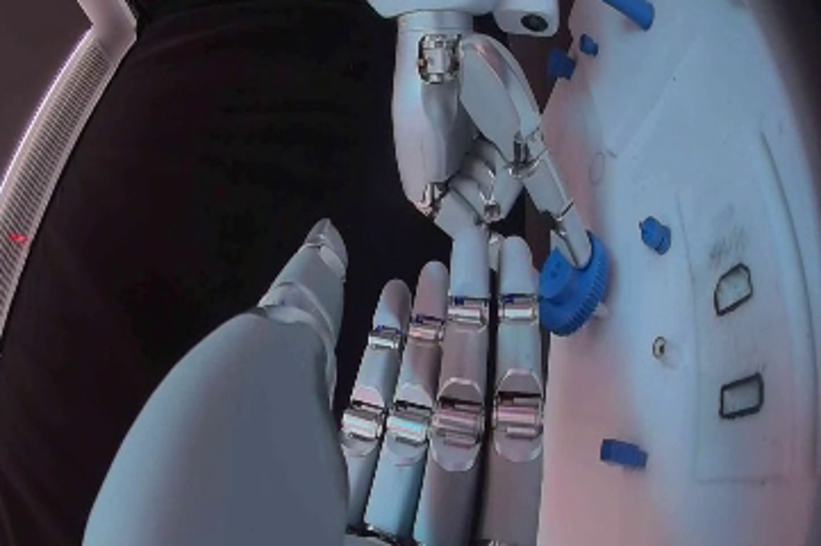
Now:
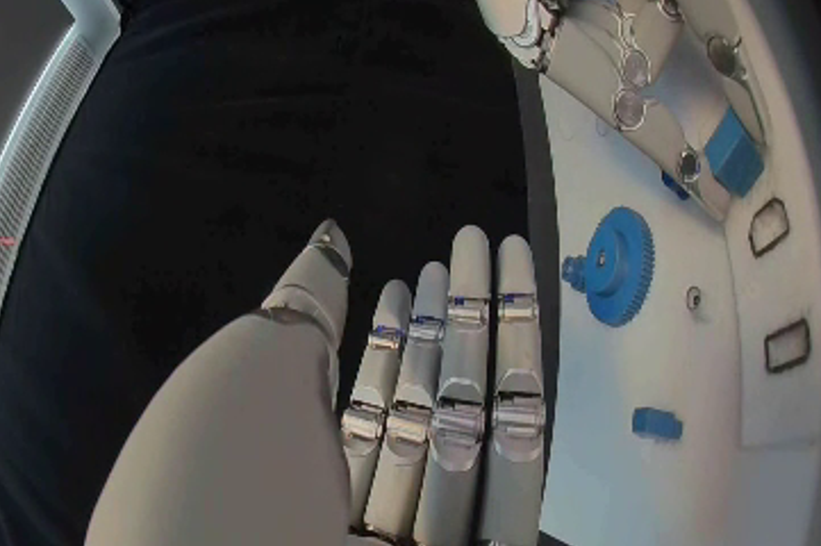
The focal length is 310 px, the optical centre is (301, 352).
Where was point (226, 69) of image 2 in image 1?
[239, 82]
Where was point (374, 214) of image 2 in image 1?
[378, 232]
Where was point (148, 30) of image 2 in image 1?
[164, 39]
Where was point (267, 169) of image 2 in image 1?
[276, 183]
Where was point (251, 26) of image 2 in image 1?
[264, 40]
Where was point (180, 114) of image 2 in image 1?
[193, 124]
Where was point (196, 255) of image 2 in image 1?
[206, 263]
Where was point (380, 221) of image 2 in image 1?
[385, 238]
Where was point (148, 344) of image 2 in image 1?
[157, 346]
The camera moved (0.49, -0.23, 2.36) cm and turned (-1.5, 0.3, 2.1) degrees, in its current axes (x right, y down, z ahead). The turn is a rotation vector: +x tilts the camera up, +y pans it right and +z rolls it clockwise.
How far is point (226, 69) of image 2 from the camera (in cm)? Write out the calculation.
Match in image 1: (239, 82)
Lens distortion: too large to triangulate
Depth by eye ≈ 76.6 cm
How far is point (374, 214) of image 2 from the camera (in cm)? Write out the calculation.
Match in image 1: (378, 232)
Lens distortion: too large to triangulate
Depth by eye ≈ 58.9 cm
